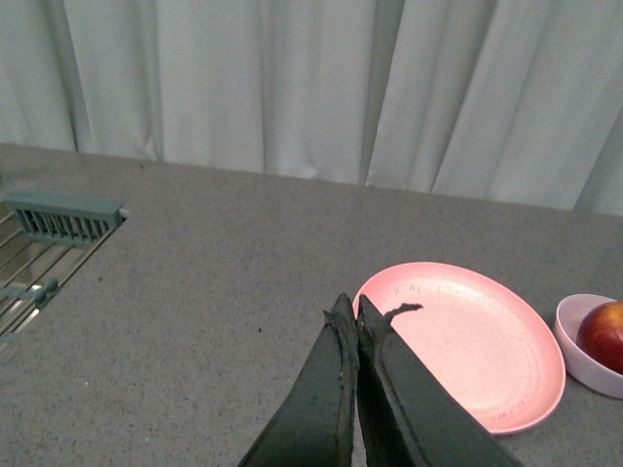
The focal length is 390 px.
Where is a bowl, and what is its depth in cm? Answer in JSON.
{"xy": [580, 352], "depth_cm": 39.8}
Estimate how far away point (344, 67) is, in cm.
63.1
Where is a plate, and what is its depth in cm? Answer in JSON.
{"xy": [466, 340], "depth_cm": 44.5}
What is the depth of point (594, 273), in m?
0.573
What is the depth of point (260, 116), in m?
0.704
